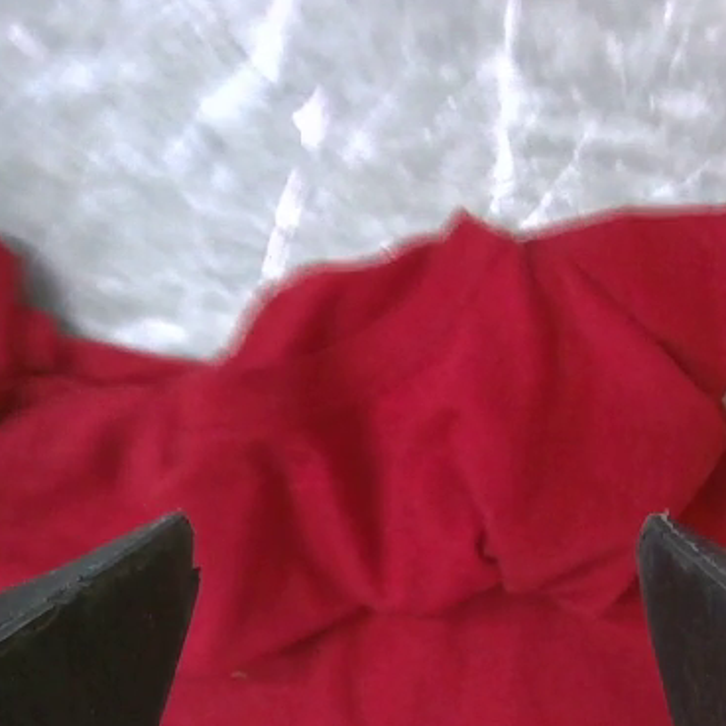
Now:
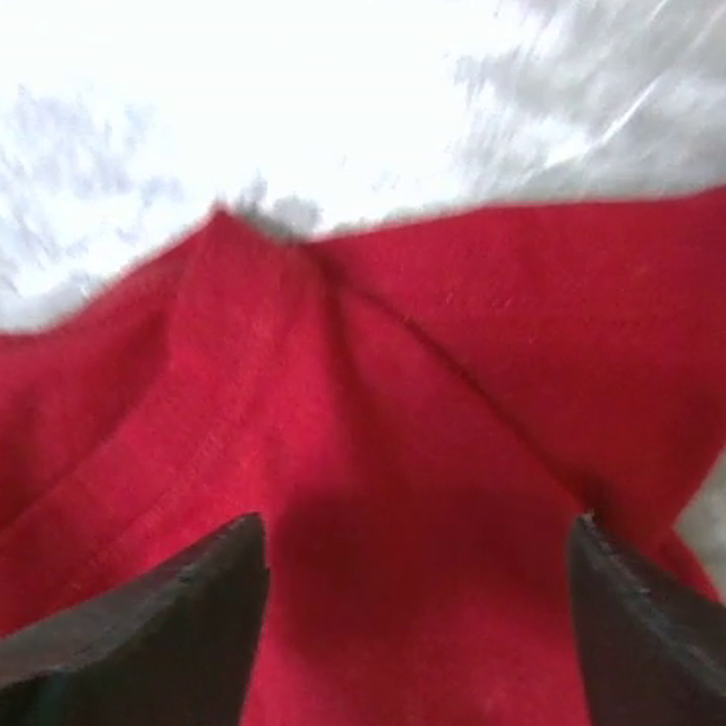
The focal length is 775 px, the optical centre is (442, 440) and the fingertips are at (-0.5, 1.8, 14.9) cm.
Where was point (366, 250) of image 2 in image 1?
[550, 238]
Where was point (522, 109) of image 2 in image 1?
[639, 170]
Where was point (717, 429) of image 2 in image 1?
out of view
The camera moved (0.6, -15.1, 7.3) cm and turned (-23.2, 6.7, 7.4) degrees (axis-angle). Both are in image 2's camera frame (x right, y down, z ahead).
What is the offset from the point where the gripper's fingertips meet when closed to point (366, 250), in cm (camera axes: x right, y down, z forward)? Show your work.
Same point in image 1: (550, 238)
Lens distortion: small
Corrected for the turn = (550, 238) rotated by (23.2, -6.7, -7.4) degrees = (415, -167)
Shift in y = -167 − 250 = -417 px
Pixels from centre = -167 − 440 = -607 px
Depth = (focal length × move down − pixels from centre × move ahead) / shift = (775 × (-15.1) − (-607) × 7.3) / (-417) = (-11702.5 − (-4431.1)) / (-417) = -7271.4 / (-417) = 17.4 cm
Right of the camera = (x − centre x) × depth / focal length = (366 − 442) × 17.4 / 775 = -1.7 cm
Down from the camera = (y − centre y) × depth / focal length = (250 − 440) × 17.4 / 775 = -4.3 cm
Offset = (right, down, depth) − fingertips = (-1.7, -4.3, 17.4) − (-0.5, 1.8, 14.9) = (-1.2, -6.1, 2.5) cm
Between the fingers? no
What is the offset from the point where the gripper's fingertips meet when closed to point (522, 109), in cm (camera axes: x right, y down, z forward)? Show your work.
Same point in image 1: (639, 170)
Lens distortion: small
Corrected for the turn = (639, 170) rotated by (23.2, -6.7, -7.4) degrees = (516, -280)
Shift in y = -280 − 109 = -389 px
Pixels from centre = -280 − 440 = -720 px
Depth = (focal length × move down − pixels from centre × move ahead) / shift = (775 × (-15.1) − (-720) × 7.3) / (-389) = (-11702.5 − (-5256)) / (-389) = -6446.5 / (-389) = 16.6 cm
Right of the camera = (x − centre x) × depth / focal length = (522 − 442) × 16.6 / 775 = 1.7 cm
Down from the camera = (y − centre y) × depth / focal length = (109 − 440) × 16.6 / 775 = -7.1 cm
Offset = (right, down, depth) − fingertips = (1.7, -7.1, 16.6) − (-0.5, 1.8, 14.9) = (2.2, -8.9, 1.7) cm
Between the fingers? no
